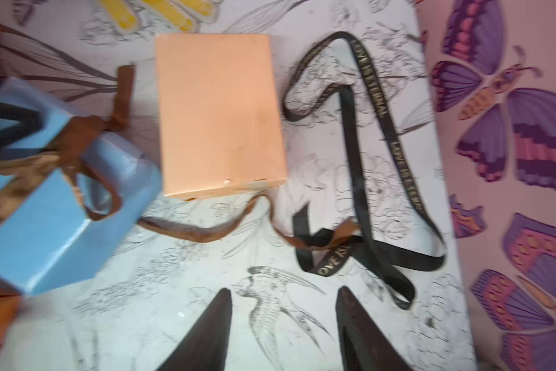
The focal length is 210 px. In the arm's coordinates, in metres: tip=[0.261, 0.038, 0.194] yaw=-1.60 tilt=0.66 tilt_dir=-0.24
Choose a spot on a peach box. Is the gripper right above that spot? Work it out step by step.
Peach box: at (221, 137)
Where the gripper would land: (261, 249)
Error right in the image ≈ -0.049 m
Error up in the image ≈ 0.117 m
Image right, in the arm's axes = (cos(yaw), sin(yaw)) = (cos(-1.60), sin(-1.60)) = (-0.029, -1.000)
Image up, in the arm's axes = (-sin(yaw), cos(yaw)) = (1.000, -0.029)
Move = error right · image right + error up · image up = -0.049 · (-0.029, -1.000) + 0.117 · (1.000, -0.029) = (0.118, 0.046) m
Goal = tip + move = (0.261, 0.038) + (0.118, 0.046) = (0.379, 0.084) m
Length of the move = √(0.118² + 0.046²) = 0.127 m
Lined up (within 0.02 m)? 0.127 ≥ 0.02, so no
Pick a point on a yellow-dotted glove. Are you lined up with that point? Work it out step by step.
Yellow-dotted glove: at (184, 14)
Where the gripper would land: (261, 249)
Error right in the image ≈ -0.117 m
Error up in the image ≈ 0.301 m
Image right, in the arm's axes = (cos(yaw), sin(yaw)) = (cos(-1.60), sin(-1.60)) = (-0.029, -1.000)
Image up, in the arm's axes = (-sin(yaw), cos(yaw)) = (1.000, -0.029)
Move = error right · image right + error up · image up = -0.117 · (-0.029, -1.000) + 0.301 · (1.000, -0.029) = (0.304, 0.108) m
Goal = tip + move = (0.261, 0.038) + (0.304, 0.108) = (0.565, 0.146) m
Length of the move = √(0.304² + 0.108²) = 0.323 m
Lined up (within 0.02 m)? 0.323 ≥ 0.02, so no
